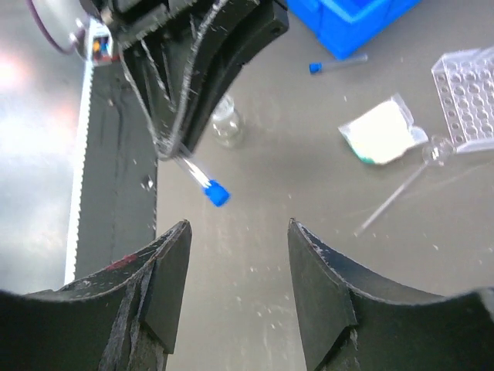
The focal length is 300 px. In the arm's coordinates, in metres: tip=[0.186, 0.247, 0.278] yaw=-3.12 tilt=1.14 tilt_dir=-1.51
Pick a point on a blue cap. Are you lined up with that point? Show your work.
Blue cap: pixel (217, 193)
Where the gripper would land if it went straight down: (258, 254)
Offset right in the image ≈ -0.019 m
Offset up in the image ≈ 0.029 m
Image right, in the arm's axes = (cos(yaw), sin(yaw)) = (cos(-3.12), sin(-3.12)) = (-1.000, -0.022)
Image up, in the arm's axes = (-sin(yaw), cos(yaw)) = (0.022, -1.000)
Move = offset right × image right + offset up × image up = -0.019 × (-1.000, -0.022) + 0.029 × (0.022, -1.000) = (0.020, -0.029) m
New position = tip + move = (0.186, 0.247) + (0.020, -0.029) = (0.206, 0.218) m
Length of the move = √(0.020² + (-0.029)²) = 0.035 m
Lined up (within 0.02 m)? 0.035 ≥ 0.02, so no
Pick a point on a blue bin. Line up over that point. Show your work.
Blue bin: pixel (343, 25)
Where the gripper would land if it went straight down: (258, 254)
Offset right in the image ≈ 0.117 m
Offset up in the image ≈ 0.295 m
Image right, in the arm's axes = (cos(yaw), sin(yaw)) = (cos(-3.12), sin(-3.12)) = (-1.000, -0.022)
Image up, in the arm's axes = (-sin(yaw), cos(yaw)) = (0.022, -1.000)
Move = offset right × image right + offset up × image up = 0.117 × (-1.000, -0.022) + 0.295 × (0.022, -1.000) = (-0.111, -0.298) m
New position = tip + move = (0.186, 0.247) + (-0.111, -0.298) = (0.075, -0.051) m
Length of the move = √((-0.111)² + (-0.298)²) = 0.318 m
Already lined up (within 0.02 m)? 0.318 ≥ 0.02, so no
